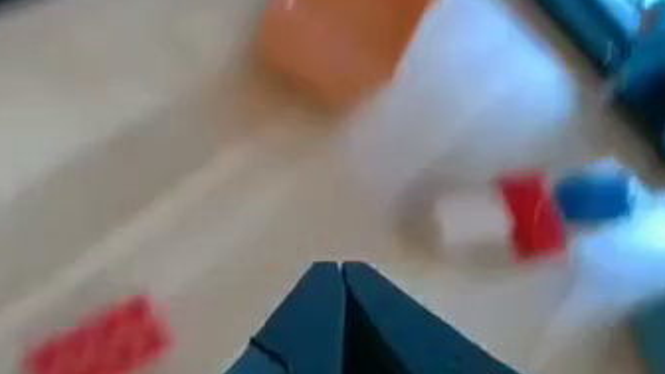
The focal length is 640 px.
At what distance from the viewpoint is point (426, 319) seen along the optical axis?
0.083 m

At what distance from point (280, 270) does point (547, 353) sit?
213 mm

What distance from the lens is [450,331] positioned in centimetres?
7.9

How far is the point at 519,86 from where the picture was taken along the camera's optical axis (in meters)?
0.584

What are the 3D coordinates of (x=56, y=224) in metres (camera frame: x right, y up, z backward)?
(-0.146, -0.020, -0.325)

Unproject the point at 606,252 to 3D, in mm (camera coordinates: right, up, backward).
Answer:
(224, -54, -550)

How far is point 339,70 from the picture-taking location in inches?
16.15

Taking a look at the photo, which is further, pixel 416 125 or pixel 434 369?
pixel 416 125

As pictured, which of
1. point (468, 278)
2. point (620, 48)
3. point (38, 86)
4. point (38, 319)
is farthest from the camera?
point (620, 48)

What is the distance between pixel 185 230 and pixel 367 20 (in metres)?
0.241

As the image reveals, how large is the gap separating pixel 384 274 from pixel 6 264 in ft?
0.756

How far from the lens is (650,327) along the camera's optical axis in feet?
1.653

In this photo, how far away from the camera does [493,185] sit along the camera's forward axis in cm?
50.2

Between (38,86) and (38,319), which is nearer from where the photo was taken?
(38,319)

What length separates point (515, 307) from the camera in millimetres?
473

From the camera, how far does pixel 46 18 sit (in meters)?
0.369

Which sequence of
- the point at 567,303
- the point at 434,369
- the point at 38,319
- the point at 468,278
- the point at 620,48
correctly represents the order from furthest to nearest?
1. the point at 620,48
2. the point at 567,303
3. the point at 468,278
4. the point at 38,319
5. the point at 434,369

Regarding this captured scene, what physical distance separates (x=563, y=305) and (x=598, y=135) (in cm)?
19.2

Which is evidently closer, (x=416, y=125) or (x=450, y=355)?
(x=450, y=355)

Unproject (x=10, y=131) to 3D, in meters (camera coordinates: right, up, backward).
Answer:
(-0.175, 0.030, -0.332)

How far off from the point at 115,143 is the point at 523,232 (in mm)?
299

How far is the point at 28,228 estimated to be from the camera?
317 millimetres
